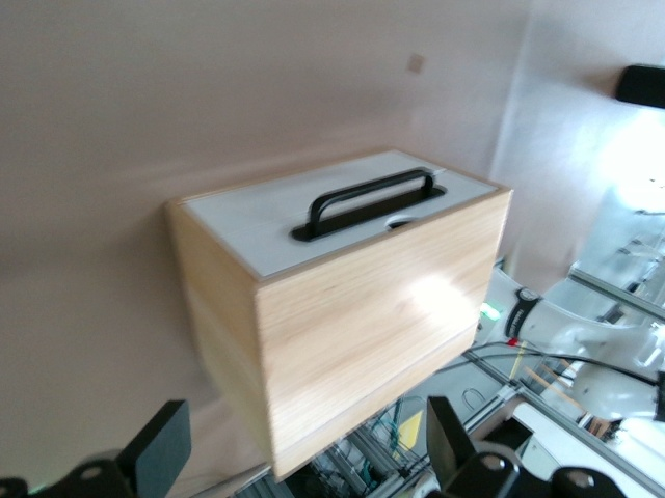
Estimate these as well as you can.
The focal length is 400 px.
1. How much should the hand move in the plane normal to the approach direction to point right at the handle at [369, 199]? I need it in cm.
4.6 right, 9.6 up
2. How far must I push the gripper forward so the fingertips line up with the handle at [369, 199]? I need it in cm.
27.9
